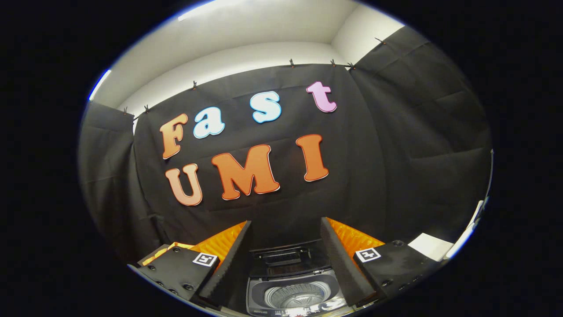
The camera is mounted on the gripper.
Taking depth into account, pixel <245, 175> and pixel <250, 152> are 16.9 cm apart.
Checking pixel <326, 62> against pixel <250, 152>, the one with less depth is pixel <250, 152>.
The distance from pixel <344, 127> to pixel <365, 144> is 21.8 cm.
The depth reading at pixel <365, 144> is 93.7 cm.
